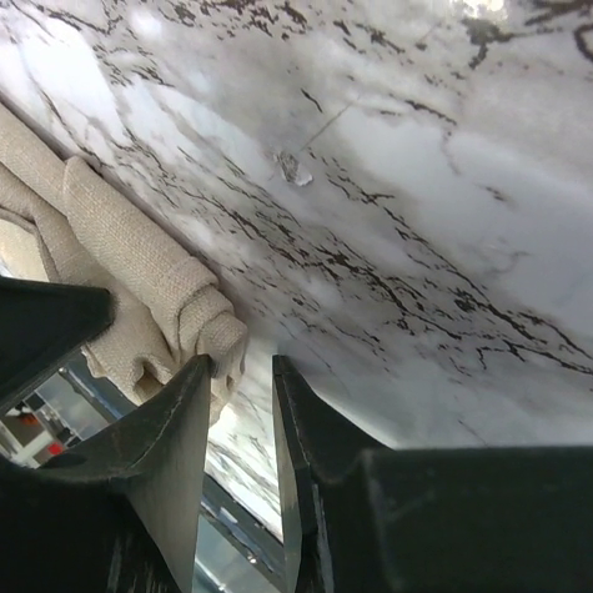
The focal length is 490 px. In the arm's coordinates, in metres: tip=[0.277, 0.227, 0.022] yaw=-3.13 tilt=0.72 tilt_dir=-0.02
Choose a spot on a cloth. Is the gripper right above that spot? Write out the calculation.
Cloth: at (59, 225)
Spot straight below the gripper: (251, 357)
Error right in the picture ~ -0.085 m
Error up in the picture ~ 0.011 m
Picture right, in the arm's axes = (cos(yaw), sin(yaw)) = (cos(-3.13), sin(-3.13)) = (-1.000, -0.012)
Picture up, in the arm's axes = (-sin(yaw), cos(yaw)) = (0.012, -1.000)
Move = error right * picture right + error up * picture up = -0.085 * (-1.000, -0.012) + 0.011 * (0.012, -1.000) = (0.085, -0.010) m
Target = tip + move = (0.277, 0.227) + (0.085, -0.010) = (0.362, 0.217) m
Length of the move = sqrt(0.085**2 + (-0.010)**2) = 0.086 m
Lined up (within 0.02 m)? 0.086 >= 0.02, so no
